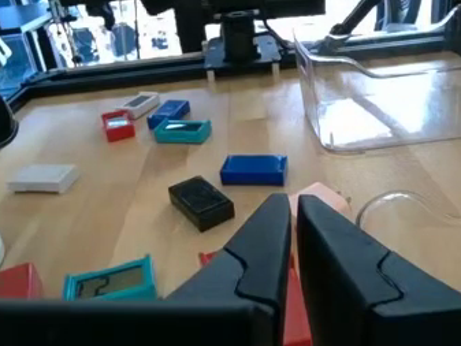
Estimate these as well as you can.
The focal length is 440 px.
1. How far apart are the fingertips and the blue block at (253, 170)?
32.1 cm
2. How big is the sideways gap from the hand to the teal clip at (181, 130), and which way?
9.5 cm to the left
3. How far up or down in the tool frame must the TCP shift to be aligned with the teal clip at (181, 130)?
12.5 cm down
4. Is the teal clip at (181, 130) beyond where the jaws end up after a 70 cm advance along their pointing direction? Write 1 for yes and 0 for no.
0
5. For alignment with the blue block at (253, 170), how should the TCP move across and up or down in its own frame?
0.7 cm to the left, then 12.3 cm down
